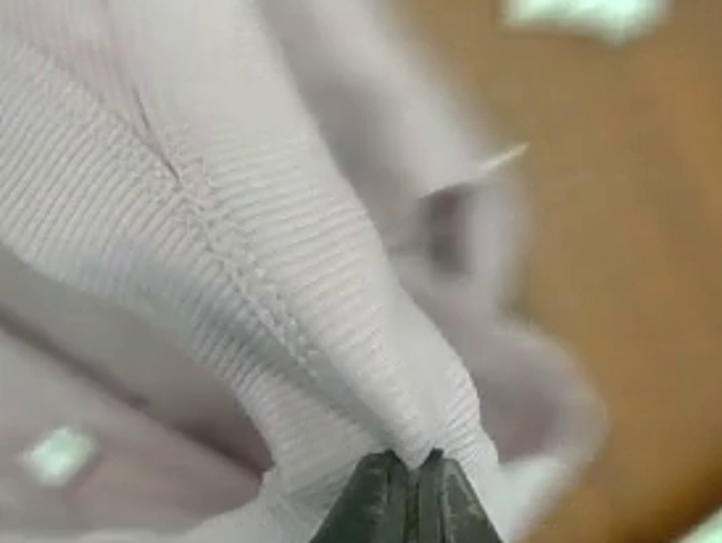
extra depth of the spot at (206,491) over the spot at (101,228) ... 0.066 m
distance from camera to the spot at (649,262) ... 0.299 m
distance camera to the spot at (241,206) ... 0.172 m
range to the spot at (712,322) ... 0.305 m
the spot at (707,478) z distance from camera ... 0.313 m
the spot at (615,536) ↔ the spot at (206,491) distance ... 0.136 m
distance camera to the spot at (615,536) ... 0.313 m
